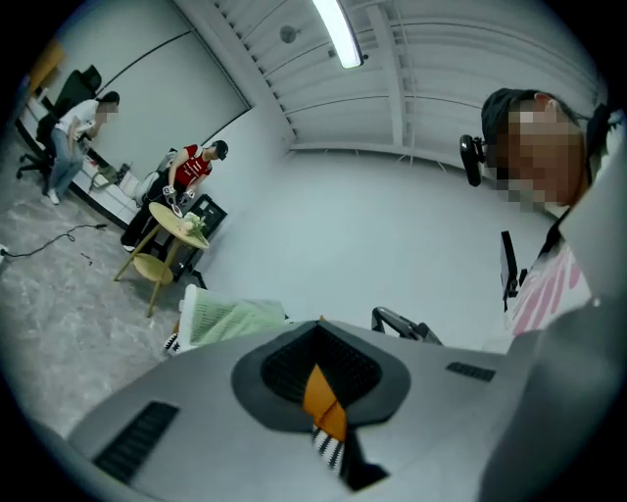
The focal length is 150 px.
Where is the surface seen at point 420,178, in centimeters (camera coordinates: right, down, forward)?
(99.4, -66.5, 112.2)

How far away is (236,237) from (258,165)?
1.106 metres

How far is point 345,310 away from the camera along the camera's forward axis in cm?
90.4

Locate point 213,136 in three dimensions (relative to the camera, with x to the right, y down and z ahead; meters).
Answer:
(-1.231, -1.379, 1.313)

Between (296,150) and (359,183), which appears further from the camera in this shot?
(296,150)

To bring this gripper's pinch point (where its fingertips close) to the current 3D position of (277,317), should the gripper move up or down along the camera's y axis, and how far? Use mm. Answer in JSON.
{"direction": "down", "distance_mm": 316}

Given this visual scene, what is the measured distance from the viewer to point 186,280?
53.70 inches

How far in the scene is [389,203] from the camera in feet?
3.732

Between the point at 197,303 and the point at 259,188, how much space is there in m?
1.933

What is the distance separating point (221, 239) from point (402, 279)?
6.834 ft

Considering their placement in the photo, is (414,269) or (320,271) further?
(320,271)

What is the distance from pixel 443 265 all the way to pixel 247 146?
8.137ft

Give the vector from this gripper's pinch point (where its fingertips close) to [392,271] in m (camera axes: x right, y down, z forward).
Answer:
(0.509, 0.087, 0.796)

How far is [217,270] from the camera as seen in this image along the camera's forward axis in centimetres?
156.4

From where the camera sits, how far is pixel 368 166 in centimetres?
143.2

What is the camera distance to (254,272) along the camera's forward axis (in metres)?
1.331

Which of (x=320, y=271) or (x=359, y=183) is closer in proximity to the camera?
(x=320, y=271)

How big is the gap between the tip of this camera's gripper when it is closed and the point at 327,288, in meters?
0.935

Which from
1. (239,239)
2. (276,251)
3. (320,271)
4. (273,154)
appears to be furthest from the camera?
(273,154)

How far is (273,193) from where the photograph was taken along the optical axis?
1.823 m

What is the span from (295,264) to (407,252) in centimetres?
85.2

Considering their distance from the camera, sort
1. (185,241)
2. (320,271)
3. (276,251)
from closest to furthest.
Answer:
(185,241), (320,271), (276,251)

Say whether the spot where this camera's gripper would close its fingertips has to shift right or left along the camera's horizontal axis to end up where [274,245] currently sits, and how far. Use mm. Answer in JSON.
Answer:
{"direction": "left", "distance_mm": 389}

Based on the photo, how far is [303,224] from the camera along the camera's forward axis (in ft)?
4.536

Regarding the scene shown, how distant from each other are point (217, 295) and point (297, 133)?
8.193 feet

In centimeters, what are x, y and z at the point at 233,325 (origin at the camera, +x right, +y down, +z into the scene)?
(-37.6, 35.0, 59.3)

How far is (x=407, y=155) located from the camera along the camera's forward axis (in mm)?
1242
